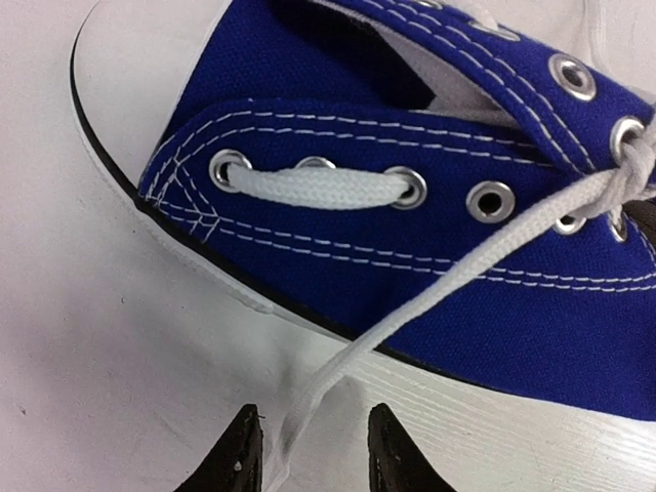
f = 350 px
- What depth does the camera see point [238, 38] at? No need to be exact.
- 63mm.
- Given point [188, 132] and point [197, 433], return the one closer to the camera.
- Point [188, 132].
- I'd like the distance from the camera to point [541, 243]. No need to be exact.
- 61mm.
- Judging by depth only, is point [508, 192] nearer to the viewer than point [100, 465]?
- Yes.
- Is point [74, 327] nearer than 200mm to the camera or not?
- Yes.
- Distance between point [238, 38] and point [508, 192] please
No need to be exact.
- 62mm.
